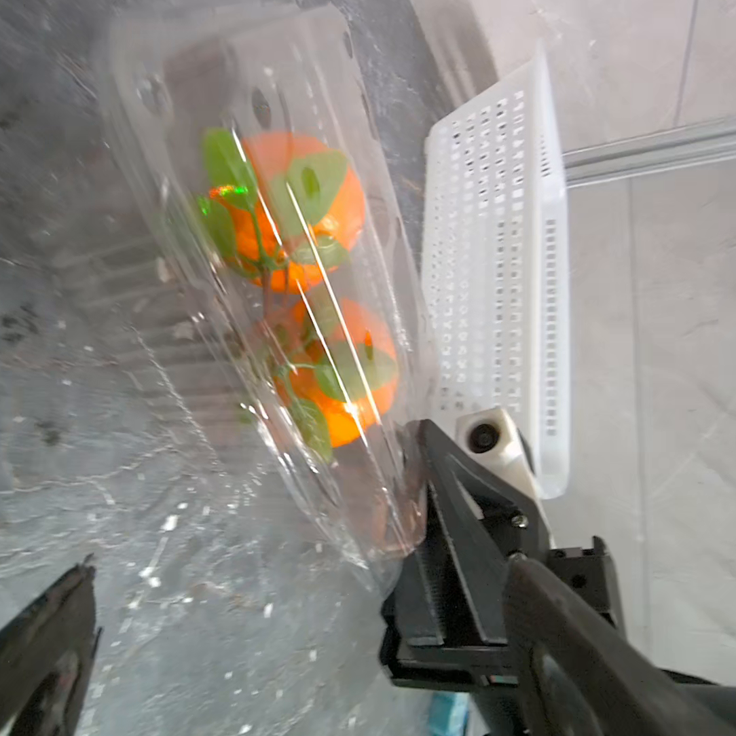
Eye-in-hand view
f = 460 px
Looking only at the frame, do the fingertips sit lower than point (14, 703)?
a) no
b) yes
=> a
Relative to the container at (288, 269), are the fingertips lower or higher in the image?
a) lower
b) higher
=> a
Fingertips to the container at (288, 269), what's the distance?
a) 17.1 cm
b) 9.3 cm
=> b
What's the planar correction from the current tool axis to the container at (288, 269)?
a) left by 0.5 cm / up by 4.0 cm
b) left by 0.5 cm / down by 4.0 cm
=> a
